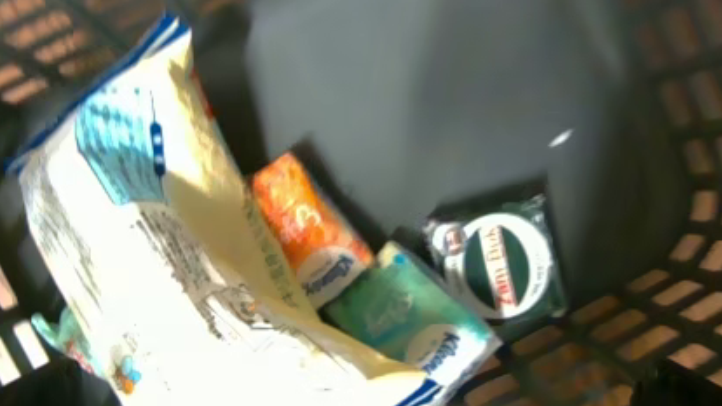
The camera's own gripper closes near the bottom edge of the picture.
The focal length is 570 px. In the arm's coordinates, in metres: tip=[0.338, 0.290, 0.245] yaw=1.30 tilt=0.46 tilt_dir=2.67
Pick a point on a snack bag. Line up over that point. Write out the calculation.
Snack bag: at (326, 251)
Going straight down, the gripper lands at: (315, 257)
Error right in the image: about 0.006 m
Error up in the image: about 0.003 m
Image right, in the arm's axes = (cos(yaw), sin(yaw)) = (cos(1.30), sin(1.30)) = (0.267, 0.964)
Image up, in the arm's axes = (-sin(yaw), cos(yaw)) = (-0.964, 0.267)
Move = error right * image right + error up * image up = 0.006 * (0.267, 0.964) + 0.003 * (-0.964, 0.267) = (-0.001, 0.007) m
New position = tip + move = (0.338, 0.290) + (-0.001, 0.007) = (0.337, 0.297) m
Distance to move = sqrt((-0.001)^2 + 0.007^2) = 0.007 m
Lined up before the move (within 0.02 m)? 0.007 < 0.02, so yes
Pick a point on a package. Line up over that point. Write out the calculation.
Package: at (253, 389)
Going straight down, the gripper lands at: (315, 257)
Error right in the image: about -0.026 m
Error up in the image: about -0.044 m
Image right, in the arm's axes = (cos(yaw), sin(yaw)) = (cos(1.30), sin(1.30)) = (0.267, 0.964)
Image up, in the arm's axes = (-sin(yaw), cos(yaw)) = (-0.964, 0.267)
Move = error right * image right + error up * image up = -0.026 * (0.267, 0.964) + (-0.044) * (-0.964, 0.267) = (0.035, -0.037) m
New position = tip + move = (0.338, 0.290) + (0.035, -0.037) = (0.373, 0.253) m
Distance to move = sqrt(0.035^2 + (-0.037)^2) = 0.051 m
Lined up before the move (within 0.02 m)? 0.051 >= 0.02, so no
